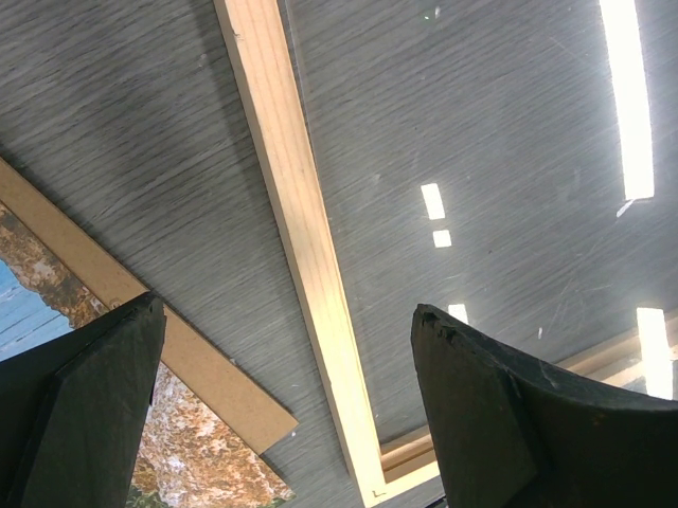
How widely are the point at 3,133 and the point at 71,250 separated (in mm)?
45

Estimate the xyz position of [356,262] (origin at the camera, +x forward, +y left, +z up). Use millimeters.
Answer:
(217, -8, -4)

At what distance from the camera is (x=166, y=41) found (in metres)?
0.150

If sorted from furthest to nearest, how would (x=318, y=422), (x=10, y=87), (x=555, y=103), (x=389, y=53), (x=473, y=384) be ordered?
(x=318, y=422), (x=555, y=103), (x=389, y=53), (x=10, y=87), (x=473, y=384)

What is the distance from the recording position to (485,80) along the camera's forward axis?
8.03 inches

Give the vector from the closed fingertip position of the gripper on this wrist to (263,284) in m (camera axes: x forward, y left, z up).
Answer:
(0.053, 0.017, 0.005)

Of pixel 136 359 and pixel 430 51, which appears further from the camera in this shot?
pixel 430 51

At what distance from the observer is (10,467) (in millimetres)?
65

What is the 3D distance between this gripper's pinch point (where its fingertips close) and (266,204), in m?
0.057

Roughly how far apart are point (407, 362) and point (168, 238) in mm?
147

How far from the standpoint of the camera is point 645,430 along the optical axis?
5.5 centimetres

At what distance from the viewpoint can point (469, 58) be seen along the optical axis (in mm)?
197

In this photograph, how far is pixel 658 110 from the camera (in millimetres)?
249

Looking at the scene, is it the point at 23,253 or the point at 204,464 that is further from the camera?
the point at 204,464

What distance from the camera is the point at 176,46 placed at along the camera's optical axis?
0.152 meters

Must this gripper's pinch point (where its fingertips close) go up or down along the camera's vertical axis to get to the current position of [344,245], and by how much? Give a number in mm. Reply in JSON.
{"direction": "up", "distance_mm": 23}

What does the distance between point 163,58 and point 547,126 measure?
0.175 metres

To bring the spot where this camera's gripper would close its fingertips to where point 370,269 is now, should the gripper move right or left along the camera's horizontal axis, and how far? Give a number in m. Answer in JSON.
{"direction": "right", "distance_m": 0.032}

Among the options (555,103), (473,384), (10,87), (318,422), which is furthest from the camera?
(318,422)

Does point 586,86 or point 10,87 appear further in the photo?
point 586,86

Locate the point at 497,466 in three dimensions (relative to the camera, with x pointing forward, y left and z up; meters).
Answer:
(0.090, -0.030, -0.041)

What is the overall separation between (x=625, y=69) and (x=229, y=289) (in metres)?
0.214

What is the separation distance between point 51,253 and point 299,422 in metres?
0.150

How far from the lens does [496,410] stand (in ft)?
0.298

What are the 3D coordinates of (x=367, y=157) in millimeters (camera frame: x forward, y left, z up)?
(197, -11, 41)

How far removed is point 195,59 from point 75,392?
119 mm

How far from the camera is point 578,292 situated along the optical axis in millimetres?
285
